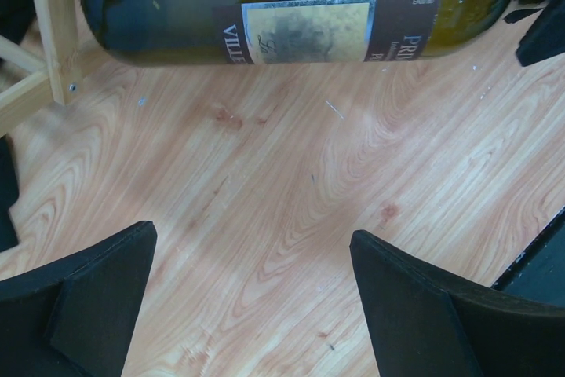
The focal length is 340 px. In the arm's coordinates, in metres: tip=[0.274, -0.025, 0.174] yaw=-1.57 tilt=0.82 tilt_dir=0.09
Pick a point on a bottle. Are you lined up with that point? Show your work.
Bottle: at (151, 31)
Spot straight below the gripper: (271, 201)
Offset right in the picture ≈ -0.053 m
Offset up in the picture ≈ 0.095 m
Picture right, in the arm's axes = (cos(yaw), sin(yaw)) = (cos(-1.57), sin(-1.57)) = (0.001, -1.000)
Picture up, in the arm's axes = (-sin(yaw), cos(yaw)) = (1.000, 0.001)
Move = offset right * picture right + offset up * picture up = -0.053 * (0.001, -1.000) + 0.095 * (1.000, 0.001) = (0.095, 0.053) m
New position = tip + move = (0.274, -0.025) + (0.095, 0.053) = (0.369, 0.028) m
Length of the move = sqrt(0.095^2 + 0.053^2) = 0.109 m
Lined up (within 0.02 m)? 0.109 >= 0.02, so no
